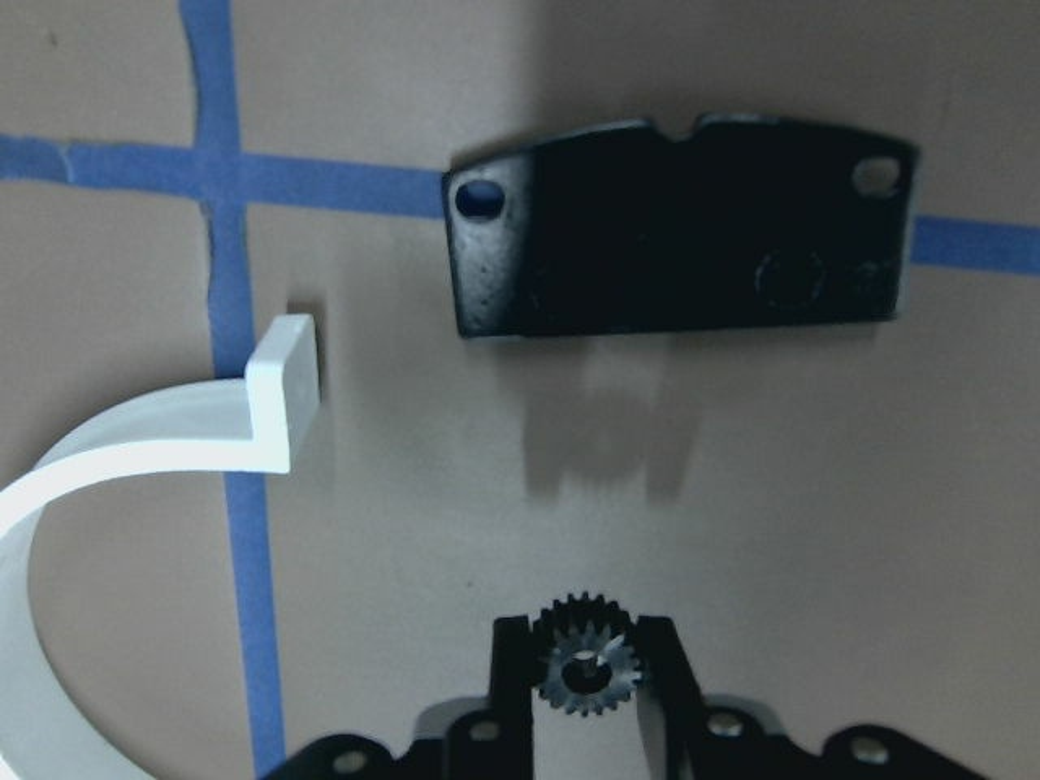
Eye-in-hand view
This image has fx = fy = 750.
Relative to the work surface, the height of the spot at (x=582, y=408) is 0.0 cm.
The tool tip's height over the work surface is 3.5 cm.
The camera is 15.7 cm above the work surface.
